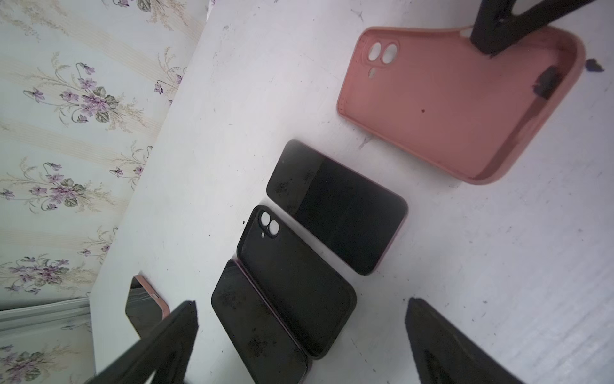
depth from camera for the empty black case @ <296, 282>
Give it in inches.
8.8 inches.
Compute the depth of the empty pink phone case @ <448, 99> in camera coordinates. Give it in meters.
0.156 meters.
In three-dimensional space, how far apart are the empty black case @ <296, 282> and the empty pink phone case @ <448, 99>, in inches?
7.9 inches.
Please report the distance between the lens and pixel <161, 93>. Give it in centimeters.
51.0 centimeters.
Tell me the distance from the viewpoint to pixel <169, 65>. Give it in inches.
19.5 inches.
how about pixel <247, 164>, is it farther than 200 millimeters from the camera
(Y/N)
Y.
